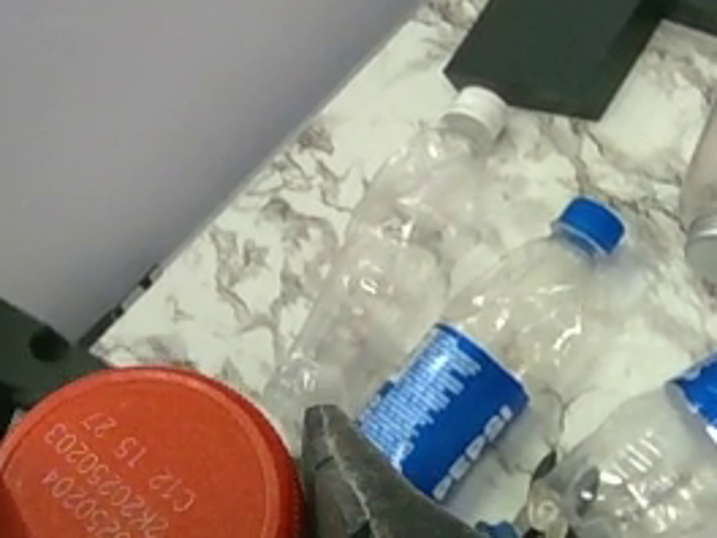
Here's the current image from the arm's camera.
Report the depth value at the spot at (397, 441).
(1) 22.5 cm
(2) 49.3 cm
(2) 49.3 cm

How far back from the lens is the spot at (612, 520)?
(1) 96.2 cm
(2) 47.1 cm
(2) 47.1 cm

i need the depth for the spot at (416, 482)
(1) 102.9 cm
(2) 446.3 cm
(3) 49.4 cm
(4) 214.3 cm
(3) 49.4 cm

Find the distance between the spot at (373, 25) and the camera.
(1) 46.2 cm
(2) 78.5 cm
(2) 78.5 cm

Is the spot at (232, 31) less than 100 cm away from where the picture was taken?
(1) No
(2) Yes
(2) Yes

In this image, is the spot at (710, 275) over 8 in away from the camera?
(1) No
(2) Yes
(2) Yes

